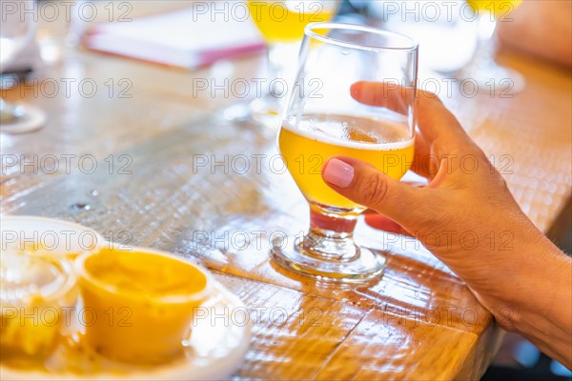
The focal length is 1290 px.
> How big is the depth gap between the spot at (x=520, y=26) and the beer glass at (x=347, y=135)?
68.4 cm.
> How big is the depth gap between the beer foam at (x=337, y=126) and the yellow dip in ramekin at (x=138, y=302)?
13.3 cm.
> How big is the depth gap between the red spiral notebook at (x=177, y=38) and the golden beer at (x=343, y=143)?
44.1 cm.
